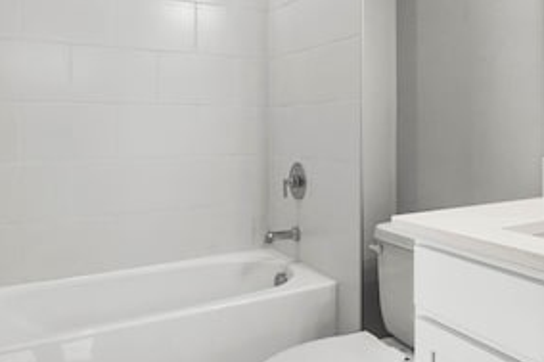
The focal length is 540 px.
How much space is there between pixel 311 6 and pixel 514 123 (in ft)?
3.67

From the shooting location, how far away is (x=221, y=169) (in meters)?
2.67

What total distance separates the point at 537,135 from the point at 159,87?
1669 mm

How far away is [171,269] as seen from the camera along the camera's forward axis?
2541 millimetres

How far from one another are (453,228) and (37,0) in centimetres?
199

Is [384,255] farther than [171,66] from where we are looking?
No

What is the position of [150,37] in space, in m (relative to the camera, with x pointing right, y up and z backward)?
(-0.50, 0.63, -2.49)

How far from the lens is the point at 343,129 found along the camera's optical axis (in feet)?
6.81

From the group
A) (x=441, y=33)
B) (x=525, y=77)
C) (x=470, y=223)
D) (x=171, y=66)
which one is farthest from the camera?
(x=171, y=66)

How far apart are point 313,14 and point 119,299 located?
56.0 inches

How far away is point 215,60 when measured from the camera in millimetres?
2600

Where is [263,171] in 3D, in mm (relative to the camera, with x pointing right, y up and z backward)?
(-20, 54, -2751)

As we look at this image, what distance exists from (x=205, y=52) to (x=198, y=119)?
310 millimetres

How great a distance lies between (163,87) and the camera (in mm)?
2530

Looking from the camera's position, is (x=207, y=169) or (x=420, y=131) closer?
(x=420, y=131)

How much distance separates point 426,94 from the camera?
6.09ft

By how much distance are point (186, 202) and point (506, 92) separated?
1.57 meters

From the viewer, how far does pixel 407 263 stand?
1.73 m

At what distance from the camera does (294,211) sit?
2514 mm

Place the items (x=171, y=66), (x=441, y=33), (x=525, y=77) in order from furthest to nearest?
(x=171, y=66) → (x=441, y=33) → (x=525, y=77)

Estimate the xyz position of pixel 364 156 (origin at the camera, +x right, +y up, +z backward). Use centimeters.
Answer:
(35, 9, -198)

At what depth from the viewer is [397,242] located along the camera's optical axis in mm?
1757
